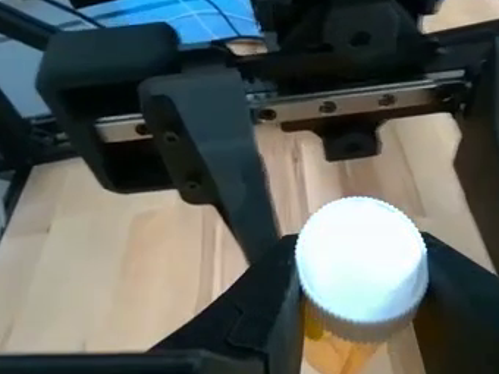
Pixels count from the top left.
distance camera to the white cap @ (358,245) - 93 mm
